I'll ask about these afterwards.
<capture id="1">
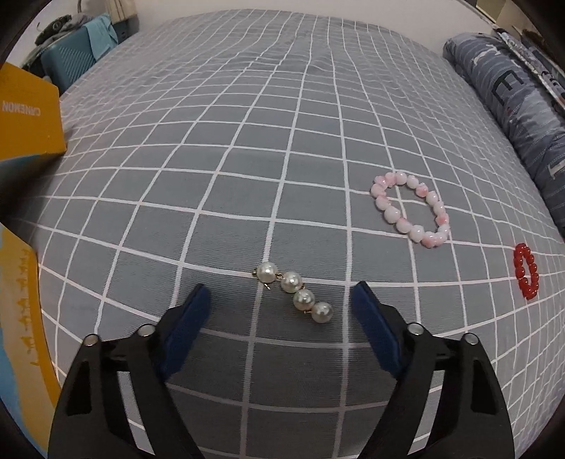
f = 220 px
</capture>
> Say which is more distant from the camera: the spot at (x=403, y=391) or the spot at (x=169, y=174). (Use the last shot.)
I'd go with the spot at (x=169, y=174).
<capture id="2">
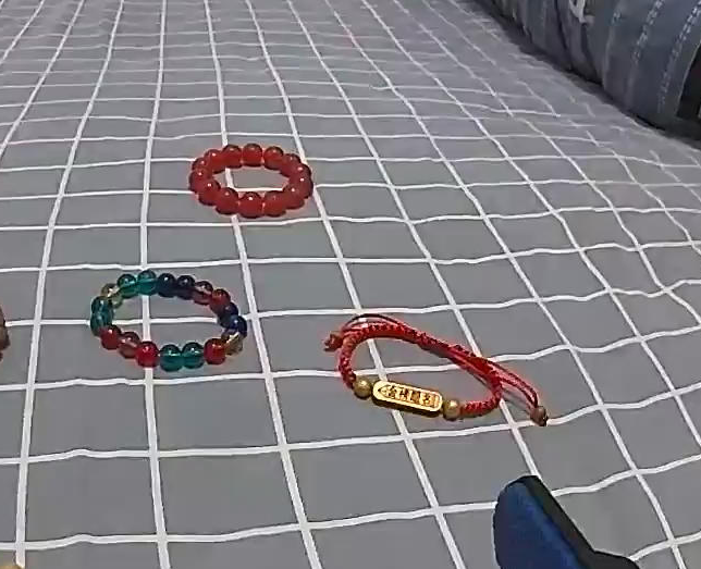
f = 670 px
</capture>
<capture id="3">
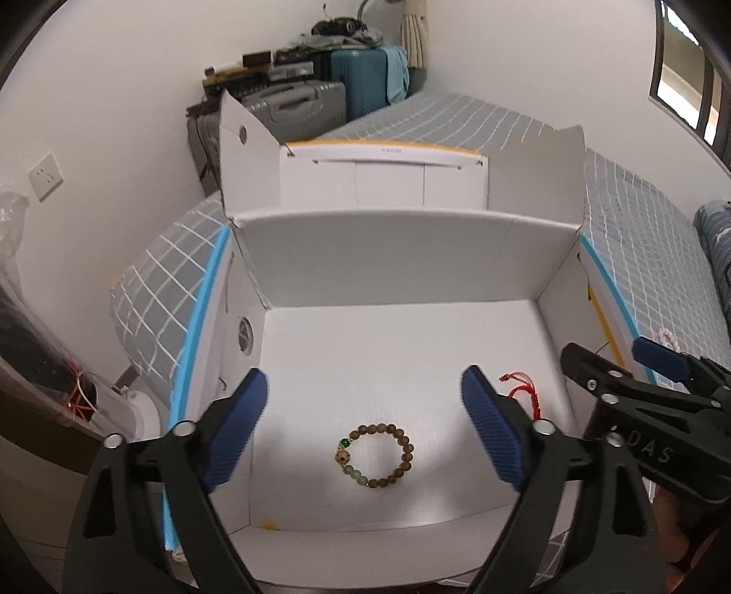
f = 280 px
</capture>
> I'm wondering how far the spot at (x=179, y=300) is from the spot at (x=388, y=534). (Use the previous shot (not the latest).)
About 146 mm apart.
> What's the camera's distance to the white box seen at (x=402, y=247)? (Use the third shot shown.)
About 234 mm from the camera.
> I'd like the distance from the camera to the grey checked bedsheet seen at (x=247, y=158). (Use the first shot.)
Its depth is about 165 mm.
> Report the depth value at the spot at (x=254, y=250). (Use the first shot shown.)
About 125 mm from the camera.
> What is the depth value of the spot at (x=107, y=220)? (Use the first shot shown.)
I'd say 125 mm.
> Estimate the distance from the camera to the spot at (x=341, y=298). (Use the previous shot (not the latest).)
320 mm or so.
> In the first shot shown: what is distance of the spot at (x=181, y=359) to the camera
Roughly 67 mm.
